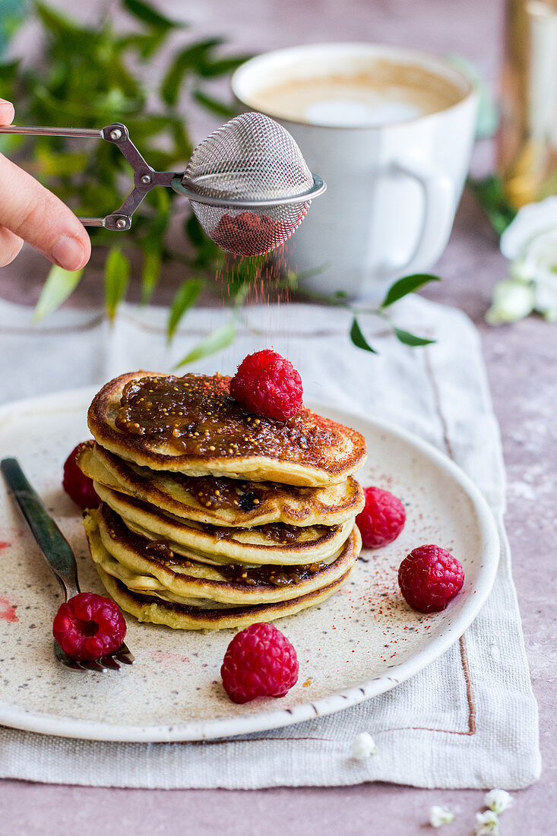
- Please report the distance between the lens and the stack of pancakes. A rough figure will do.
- about 387 mm
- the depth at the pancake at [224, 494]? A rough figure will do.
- about 391 mm
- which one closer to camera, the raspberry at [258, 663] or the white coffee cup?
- the raspberry
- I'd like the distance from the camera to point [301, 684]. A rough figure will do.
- about 374 mm
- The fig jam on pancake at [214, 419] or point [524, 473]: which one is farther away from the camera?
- point [524, 473]
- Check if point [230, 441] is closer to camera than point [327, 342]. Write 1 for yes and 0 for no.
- 1
